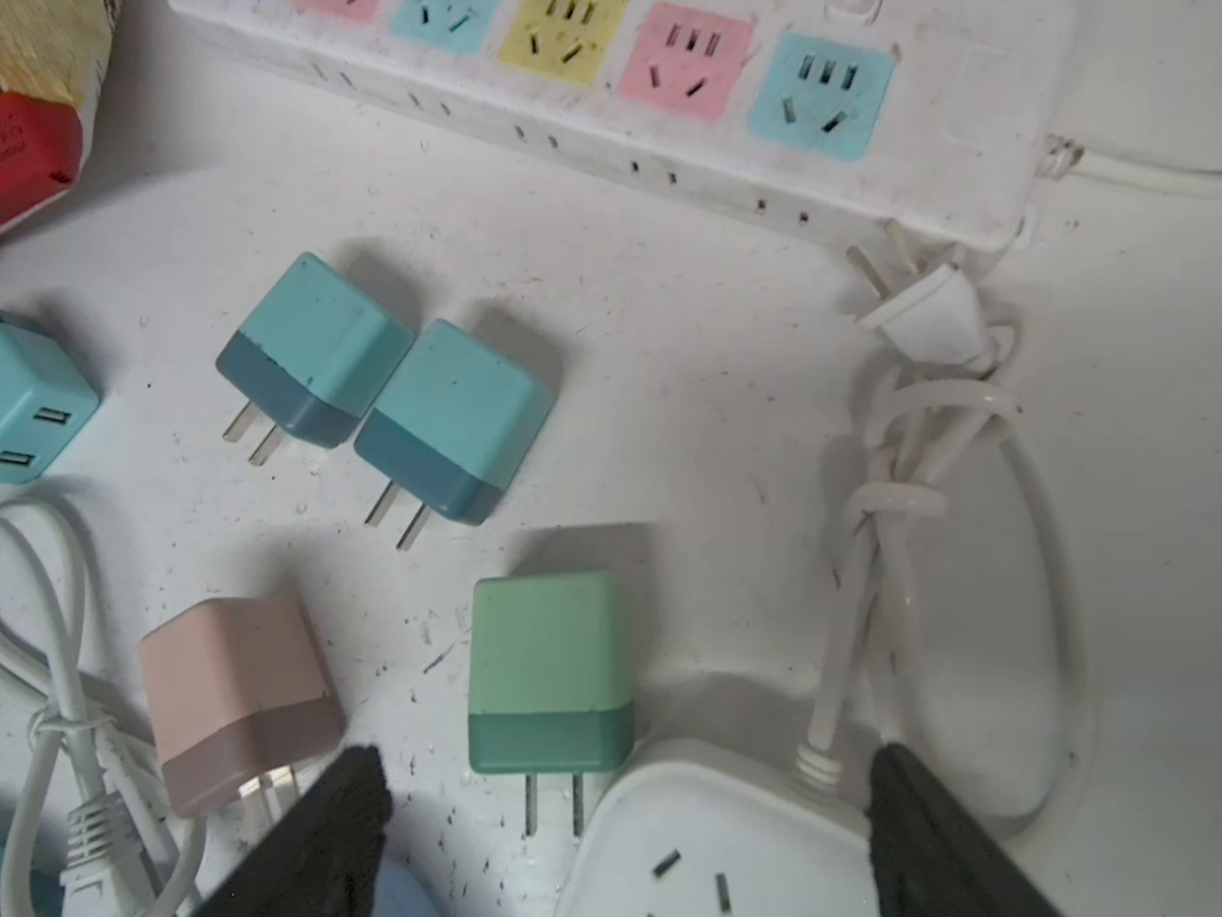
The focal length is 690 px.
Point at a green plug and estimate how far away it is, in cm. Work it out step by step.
Pixel: (548, 673)
Endpoints: (467, 703), (633, 703)
Apparent size = 633 - 467 = 166 px
Actual size ≈ 4.3 cm
Depth = focal length · actual size / apparent size = 690 · 4.3 / 166 = 17.9 cm
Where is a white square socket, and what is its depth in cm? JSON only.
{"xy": [710, 897], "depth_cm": 15.7}
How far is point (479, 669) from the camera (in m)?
0.18
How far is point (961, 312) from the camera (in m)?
0.18
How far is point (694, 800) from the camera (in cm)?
16.5
